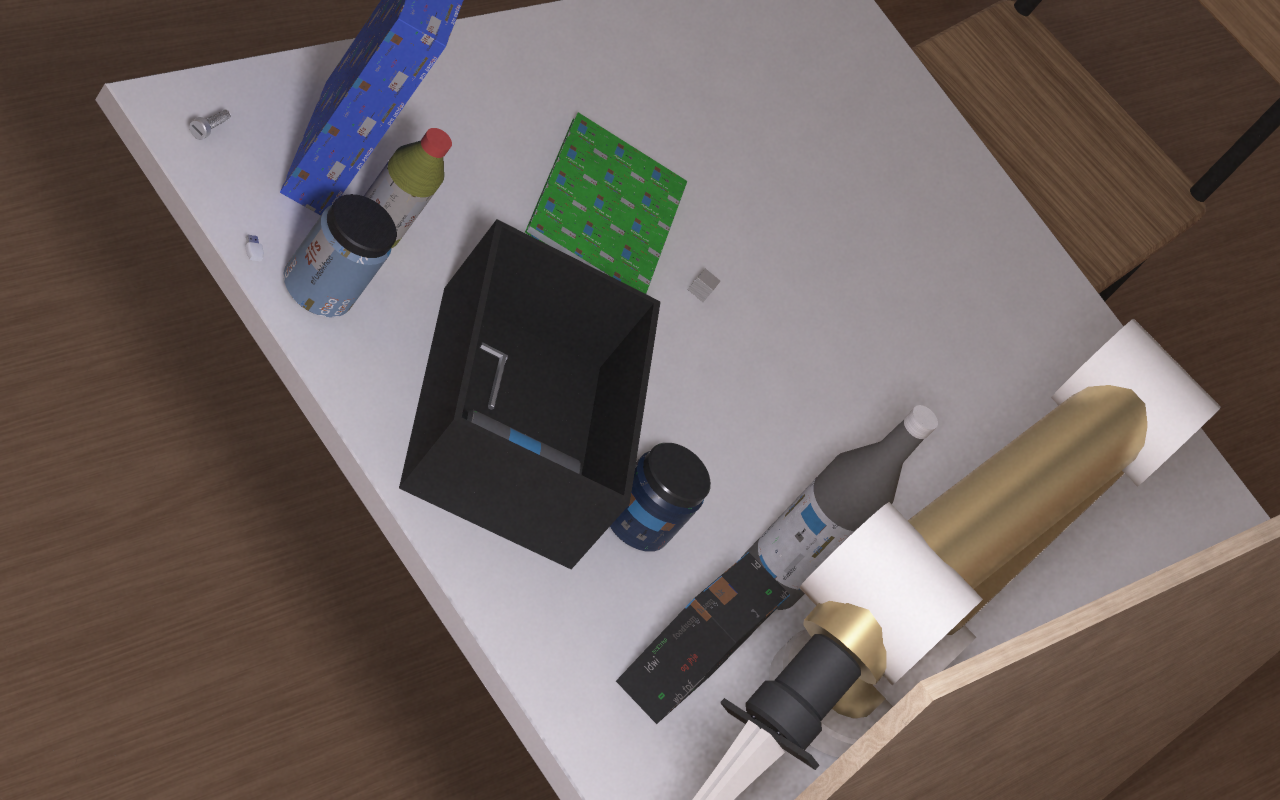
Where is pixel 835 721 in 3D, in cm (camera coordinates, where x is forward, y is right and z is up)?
(322.0, 20.1, -33.0)

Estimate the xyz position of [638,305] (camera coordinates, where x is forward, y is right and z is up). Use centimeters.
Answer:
(333.8, -0.2, 10.1)

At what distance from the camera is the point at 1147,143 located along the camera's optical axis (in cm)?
461.7

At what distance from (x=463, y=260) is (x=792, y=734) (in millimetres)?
892

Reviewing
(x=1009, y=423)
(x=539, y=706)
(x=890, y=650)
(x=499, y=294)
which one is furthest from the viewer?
(x=1009, y=423)

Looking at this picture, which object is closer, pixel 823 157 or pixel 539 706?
pixel 539 706

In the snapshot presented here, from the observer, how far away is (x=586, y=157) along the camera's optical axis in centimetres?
359.9

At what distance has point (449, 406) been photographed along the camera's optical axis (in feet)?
10.203

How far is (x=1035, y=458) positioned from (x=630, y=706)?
0.526 meters

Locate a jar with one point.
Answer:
[662,496]

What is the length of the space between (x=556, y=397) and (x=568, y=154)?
14.49 inches

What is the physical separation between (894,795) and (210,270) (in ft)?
2.903

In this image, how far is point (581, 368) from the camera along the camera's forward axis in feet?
11.131

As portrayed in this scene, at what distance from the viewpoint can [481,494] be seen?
314.2cm

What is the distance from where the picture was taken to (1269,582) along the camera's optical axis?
3.333m

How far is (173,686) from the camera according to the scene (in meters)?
3.686

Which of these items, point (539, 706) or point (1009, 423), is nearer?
point (539, 706)

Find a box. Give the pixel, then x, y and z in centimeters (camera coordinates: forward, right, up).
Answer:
[367, 95], at (320.9, -27.9, 31.2)

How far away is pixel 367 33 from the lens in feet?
10.918
